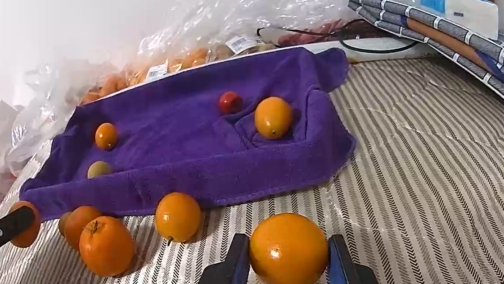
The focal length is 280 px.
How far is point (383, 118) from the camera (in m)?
0.241
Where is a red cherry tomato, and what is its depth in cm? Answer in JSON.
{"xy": [229, 103], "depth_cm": 27.1}
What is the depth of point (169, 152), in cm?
25.5
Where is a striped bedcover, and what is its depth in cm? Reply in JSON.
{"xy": [461, 205], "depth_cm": 15.5}
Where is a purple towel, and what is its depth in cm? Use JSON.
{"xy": [176, 142], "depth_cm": 26.5}
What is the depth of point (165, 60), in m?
0.420
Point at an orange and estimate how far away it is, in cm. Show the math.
Location: (289, 248)
Opposite edges: (249, 253), (327, 253)
Size in the image = 327 - 249 = 78 px
Physical size ≈ 3.1 cm
Depth = focal length * physical size / size in the image = 280 * 3.1 / 78 = 11.1 cm
